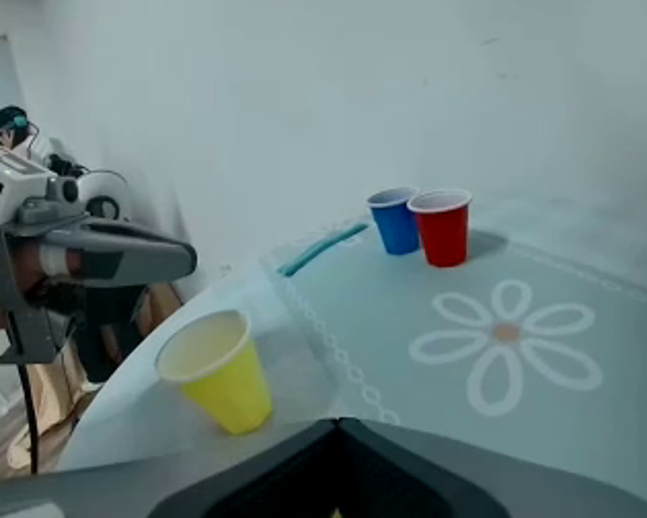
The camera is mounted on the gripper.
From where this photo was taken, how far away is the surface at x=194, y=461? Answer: 8.1 inches.
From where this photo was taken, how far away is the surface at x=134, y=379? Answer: 12.8 inches.
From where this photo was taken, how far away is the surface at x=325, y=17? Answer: 26.5 inches.
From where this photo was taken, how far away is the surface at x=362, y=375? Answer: 9.7 inches.
